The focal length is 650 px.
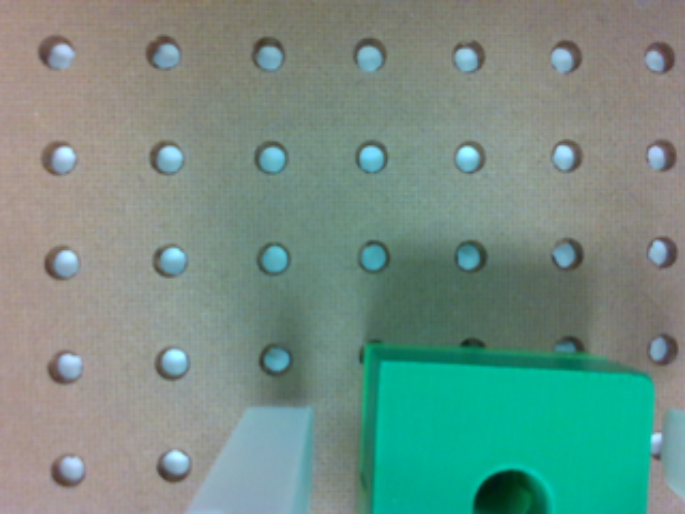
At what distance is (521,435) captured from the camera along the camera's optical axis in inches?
5.30

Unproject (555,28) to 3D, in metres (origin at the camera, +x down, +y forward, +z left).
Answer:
(-0.057, 0.165, -0.053)

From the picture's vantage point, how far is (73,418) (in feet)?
0.514

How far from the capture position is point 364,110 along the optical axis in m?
0.162

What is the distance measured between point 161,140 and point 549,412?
10.7 centimetres

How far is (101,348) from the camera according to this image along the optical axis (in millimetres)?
157

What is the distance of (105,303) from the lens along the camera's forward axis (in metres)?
0.157

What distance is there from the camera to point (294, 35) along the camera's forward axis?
0.160 meters

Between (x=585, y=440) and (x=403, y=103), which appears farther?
(x=403, y=103)

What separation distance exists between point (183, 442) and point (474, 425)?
71 millimetres

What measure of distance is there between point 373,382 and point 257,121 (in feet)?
0.224

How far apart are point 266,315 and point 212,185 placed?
34mm

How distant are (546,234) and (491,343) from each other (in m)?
0.031

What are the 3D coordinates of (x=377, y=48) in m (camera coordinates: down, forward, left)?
(-0.051, 0.163, -0.008)

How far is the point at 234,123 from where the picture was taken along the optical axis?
159 mm

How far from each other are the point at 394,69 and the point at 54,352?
106 millimetres

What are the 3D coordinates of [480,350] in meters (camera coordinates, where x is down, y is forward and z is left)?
(0.023, 0.160, -0.033)

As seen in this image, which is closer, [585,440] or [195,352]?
[585,440]

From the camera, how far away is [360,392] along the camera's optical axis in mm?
162

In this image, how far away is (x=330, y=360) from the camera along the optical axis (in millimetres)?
161
